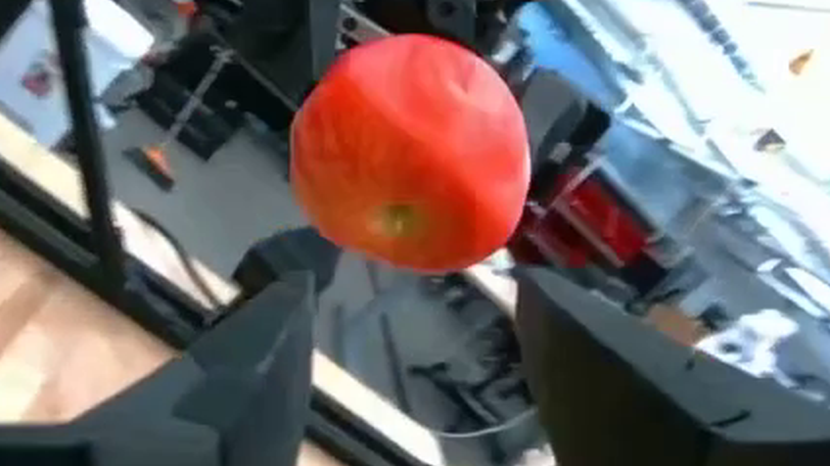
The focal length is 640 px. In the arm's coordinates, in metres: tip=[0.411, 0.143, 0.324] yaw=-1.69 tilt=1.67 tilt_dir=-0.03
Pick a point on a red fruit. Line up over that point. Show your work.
Red fruit: at (410, 139)
Spot straight below the gripper: below the picture
Offset right in the picture ~ -0.008 m
Offset up in the picture ~ 0.064 m
Picture right, in the arm's axes = (cos(yaw), sin(yaw)) = (cos(-1.69), sin(-1.69)) = (-0.119, -0.993)
Picture up, in the arm's axes = (-sin(yaw), cos(yaw)) = (0.993, -0.119)
Move = offset right * picture right + offset up * picture up = -0.008 * (-0.119, -0.993) + 0.064 * (0.993, -0.119) = (0.065, 0.000) m
Target = tip + move = (0.411, 0.143) + (0.065, 0.000) = (0.476, 0.143) m
Distance to move = sqrt(0.065**2 + 0.000**2) = 0.065 m
Lined up before moving (within 0.02 m)? 0.065 >= 0.02, so no
